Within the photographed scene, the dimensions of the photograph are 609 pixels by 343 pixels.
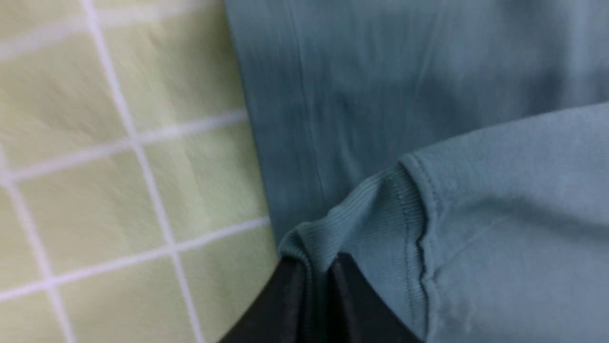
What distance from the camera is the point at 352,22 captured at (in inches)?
5.98

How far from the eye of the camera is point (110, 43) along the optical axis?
0.15 m

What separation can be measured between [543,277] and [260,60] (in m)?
0.14

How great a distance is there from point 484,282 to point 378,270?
0.146ft

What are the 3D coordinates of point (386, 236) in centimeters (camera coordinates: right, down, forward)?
(2.9, 2.2, 15.6)

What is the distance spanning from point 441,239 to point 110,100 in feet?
0.43

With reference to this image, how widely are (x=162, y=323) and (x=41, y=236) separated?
5.5cm

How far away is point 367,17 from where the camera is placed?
6.03 inches

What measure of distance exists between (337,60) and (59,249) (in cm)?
12.3

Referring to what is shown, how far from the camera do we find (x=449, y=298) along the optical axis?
16.5cm

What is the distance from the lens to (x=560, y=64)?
16.1cm

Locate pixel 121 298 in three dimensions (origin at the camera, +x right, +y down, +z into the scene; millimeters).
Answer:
(-70, 46, 163)

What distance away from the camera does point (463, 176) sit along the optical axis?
0.16m

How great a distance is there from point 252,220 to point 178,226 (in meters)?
0.03

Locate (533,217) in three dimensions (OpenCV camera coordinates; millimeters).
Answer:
(86, 15, 163)

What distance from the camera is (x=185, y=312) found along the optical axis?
0.542 feet

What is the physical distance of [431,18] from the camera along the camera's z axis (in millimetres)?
156

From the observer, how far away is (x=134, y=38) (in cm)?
15.2
